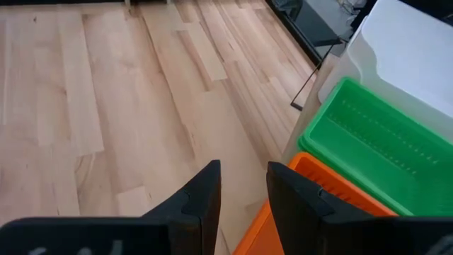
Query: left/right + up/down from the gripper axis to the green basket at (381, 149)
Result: right 176mm, down 62mm
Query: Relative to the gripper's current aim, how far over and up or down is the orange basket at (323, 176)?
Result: right 71mm, down 47mm
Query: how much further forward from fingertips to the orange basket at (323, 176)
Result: 68mm
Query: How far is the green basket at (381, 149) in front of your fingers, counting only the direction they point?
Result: 150mm
